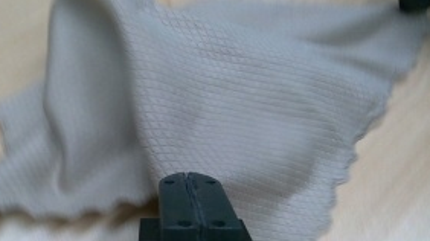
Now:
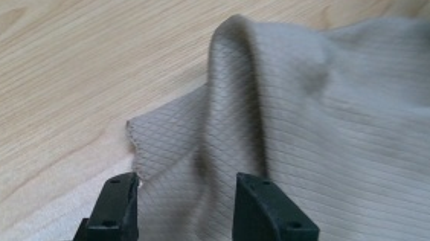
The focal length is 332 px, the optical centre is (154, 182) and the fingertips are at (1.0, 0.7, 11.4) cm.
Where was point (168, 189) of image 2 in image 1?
[28, 156]
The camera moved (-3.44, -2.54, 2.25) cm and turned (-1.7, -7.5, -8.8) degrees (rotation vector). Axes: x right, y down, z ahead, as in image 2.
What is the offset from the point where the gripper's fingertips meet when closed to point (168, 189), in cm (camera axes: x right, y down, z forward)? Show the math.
Same point in image 1: (28, 156)
Lens distortion: small
With the camera's turn undone = (28, 156) rotated by (1.7, 7.5, 8.8) degrees = (81, 132)
Parallax in x = 81 - 168 = -87 px
Pixels from centre = 81 - 154 = -73 px
Depth = (focal length * move right - pixels from centre * move ahead) / parallax = (332 * (-3.44) - (-73) * 2.25) / (-87) = (-1142.08 - (-164.25)) / (-87) = -977.83 / (-87) = 11.2 cm
Right of the camera = (x - centre x) * depth / focal length = (168 - 154) * 11.2 / 332 = 0.5 cm
Down from the camera = (y - centre y) * depth / focal length = (189 - 182) * 11.2 / 332 = 0.2 cm
From the fingertips = (right, down, depth) - fingertips = (0.5, 0.2, 11.2) - (1.0, 0.7, 11.4) = (-0.5, -0.5, -0.2) cm
Is that point where the fingertips would close? yes
